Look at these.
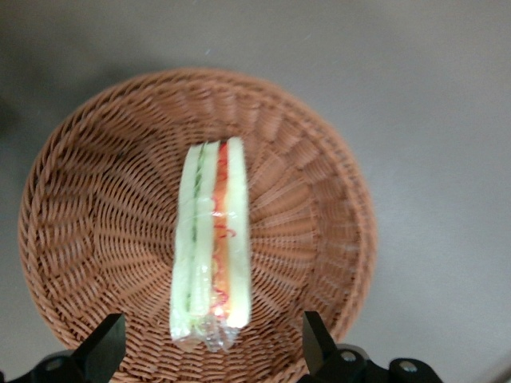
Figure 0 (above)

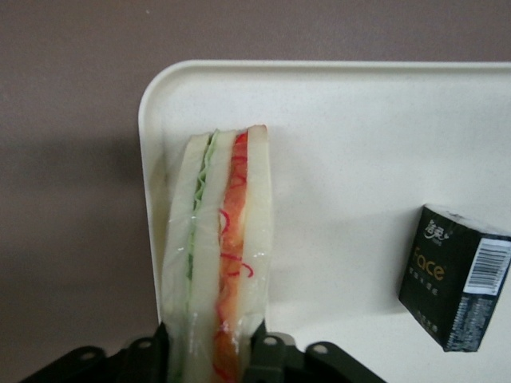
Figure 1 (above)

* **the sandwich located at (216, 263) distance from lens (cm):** 12.2
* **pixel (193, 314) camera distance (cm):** 11.6
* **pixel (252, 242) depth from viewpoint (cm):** 12.7
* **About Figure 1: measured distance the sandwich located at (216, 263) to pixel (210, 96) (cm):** 10.8
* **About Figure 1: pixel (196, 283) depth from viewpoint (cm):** 12.0
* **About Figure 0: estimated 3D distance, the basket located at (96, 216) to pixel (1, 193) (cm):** 9.8
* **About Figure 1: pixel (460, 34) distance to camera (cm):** 18.8
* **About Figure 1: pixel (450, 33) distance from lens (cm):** 18.8
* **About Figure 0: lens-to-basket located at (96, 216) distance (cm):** 28.8
